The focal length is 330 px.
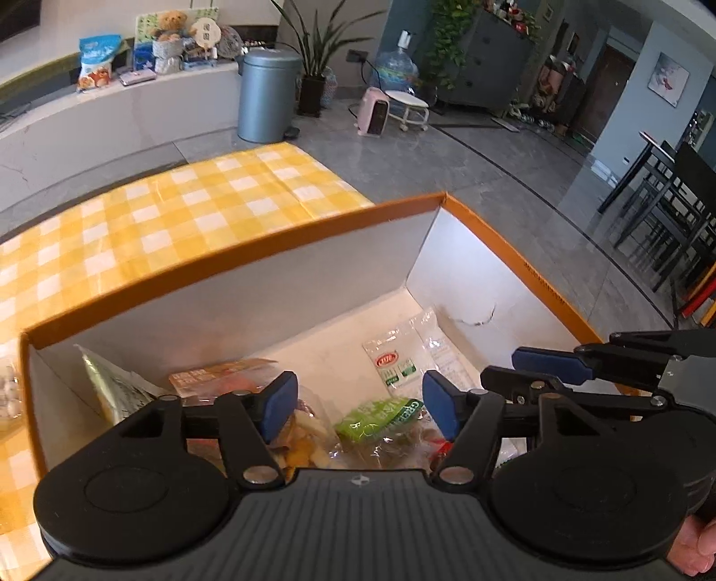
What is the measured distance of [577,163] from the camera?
8.492 feet

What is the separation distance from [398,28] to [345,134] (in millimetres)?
1014

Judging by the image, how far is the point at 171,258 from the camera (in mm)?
272

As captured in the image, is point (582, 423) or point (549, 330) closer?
point (582, 423)

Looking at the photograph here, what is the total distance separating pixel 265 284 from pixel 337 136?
147.2cm

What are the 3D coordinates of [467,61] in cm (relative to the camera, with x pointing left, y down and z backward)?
(-78.3, -170.1, -183.5)

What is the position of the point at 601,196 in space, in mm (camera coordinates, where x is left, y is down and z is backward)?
(-2057, -869, -2154)

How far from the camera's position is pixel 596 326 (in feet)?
3.260

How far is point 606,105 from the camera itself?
125.84 inches

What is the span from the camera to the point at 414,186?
1276 mm

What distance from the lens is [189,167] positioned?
370 millimetres

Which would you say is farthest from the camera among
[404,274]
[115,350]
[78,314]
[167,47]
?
[167,47]

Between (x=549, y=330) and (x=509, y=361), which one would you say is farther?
(x=509, y=361)

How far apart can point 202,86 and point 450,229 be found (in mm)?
1359

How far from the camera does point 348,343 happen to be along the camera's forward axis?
0.861ft

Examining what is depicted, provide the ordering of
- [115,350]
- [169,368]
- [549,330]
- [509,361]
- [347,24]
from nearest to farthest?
[115,350] → [169,368] → [549,330] → [509,361] → [347,24]

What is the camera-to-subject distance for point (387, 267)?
0.267m

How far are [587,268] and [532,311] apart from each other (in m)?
1.386

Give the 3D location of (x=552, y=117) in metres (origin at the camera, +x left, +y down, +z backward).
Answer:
(-2.626, -2.452, -3.422)

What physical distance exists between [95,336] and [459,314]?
260 mm

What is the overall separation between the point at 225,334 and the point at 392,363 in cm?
12.5

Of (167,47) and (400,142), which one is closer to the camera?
(167,47)

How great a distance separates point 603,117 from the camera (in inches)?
130.62
